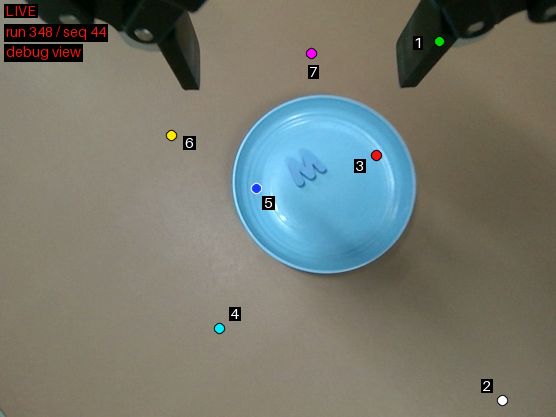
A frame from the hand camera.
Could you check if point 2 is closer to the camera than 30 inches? Yes
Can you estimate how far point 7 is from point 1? ~13.0 inches
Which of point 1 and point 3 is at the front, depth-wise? Point 1
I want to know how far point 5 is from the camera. ~14.9 inches
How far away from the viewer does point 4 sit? ~14.3 inches
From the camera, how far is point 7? ~16.3 inches
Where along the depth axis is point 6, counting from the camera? ~15.8 inches
